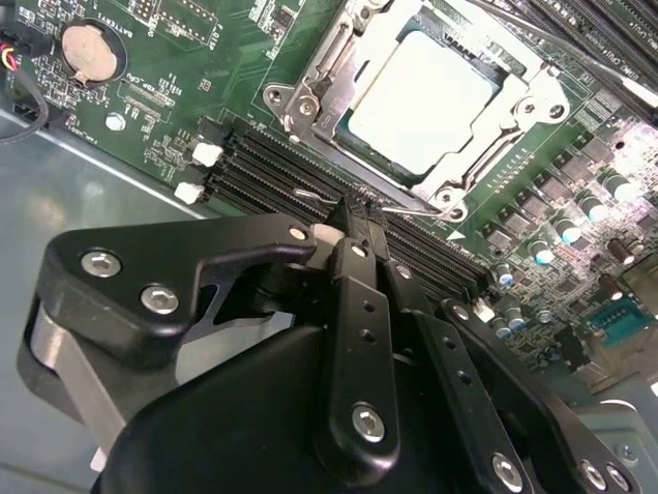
Operator: Along the viewing direction, how far away is the surface at (x=609, y=12)?
Robot: ~13.5 cm
Operator: Compute the depth of the surface at (x=331, y=178) in camera coordinates.
Robot: ~17.8 cm
Operator: Estimate, in the real 3D scene, the distance from the surface at (x=419, y=242) to the surface at (x=619, y=324).
Robot: ~11.4 cm
